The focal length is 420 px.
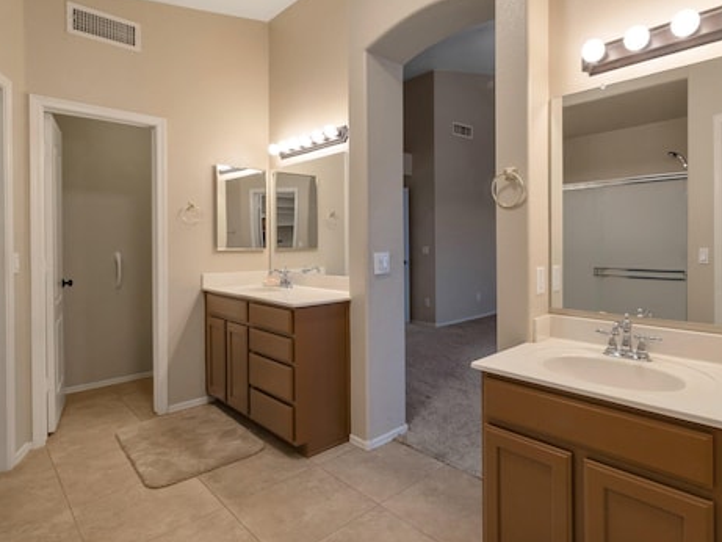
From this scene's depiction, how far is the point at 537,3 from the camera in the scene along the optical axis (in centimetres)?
159

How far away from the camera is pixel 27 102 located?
273cm

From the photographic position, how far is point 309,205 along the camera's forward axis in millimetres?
3236

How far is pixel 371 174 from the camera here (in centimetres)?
245

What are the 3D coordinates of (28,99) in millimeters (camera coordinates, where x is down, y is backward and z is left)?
(-1040, -2738, 1965)

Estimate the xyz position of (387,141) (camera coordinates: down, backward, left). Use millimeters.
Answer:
(-788, -2501, -176)

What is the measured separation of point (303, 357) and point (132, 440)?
1293mm

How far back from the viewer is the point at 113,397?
12.1 feet

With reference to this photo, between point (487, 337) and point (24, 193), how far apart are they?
444 centimetres

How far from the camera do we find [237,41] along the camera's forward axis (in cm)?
341

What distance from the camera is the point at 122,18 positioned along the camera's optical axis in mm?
3023

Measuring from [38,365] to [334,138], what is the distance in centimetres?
230

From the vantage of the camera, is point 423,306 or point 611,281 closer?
point 611,281

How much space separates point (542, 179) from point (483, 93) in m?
5.21

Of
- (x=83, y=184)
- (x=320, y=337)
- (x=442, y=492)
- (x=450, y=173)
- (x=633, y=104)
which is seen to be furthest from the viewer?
(x=450, y=173)

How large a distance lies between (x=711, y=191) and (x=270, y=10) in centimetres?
327

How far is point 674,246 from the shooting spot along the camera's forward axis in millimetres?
1454

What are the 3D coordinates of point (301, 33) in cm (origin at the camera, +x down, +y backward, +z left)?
(-180, -315, 43)

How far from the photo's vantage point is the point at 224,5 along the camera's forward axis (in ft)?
10.5

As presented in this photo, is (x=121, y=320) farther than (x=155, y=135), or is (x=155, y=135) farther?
(x=121, y=320)

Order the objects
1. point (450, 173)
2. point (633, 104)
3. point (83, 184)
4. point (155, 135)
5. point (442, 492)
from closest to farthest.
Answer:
point (633, 104) → point (442, 492) → point (155, 135) → point (83, 184) → point (450, 173)

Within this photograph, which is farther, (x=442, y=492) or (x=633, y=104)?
(x=442, y=492)

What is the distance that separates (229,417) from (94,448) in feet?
2.51
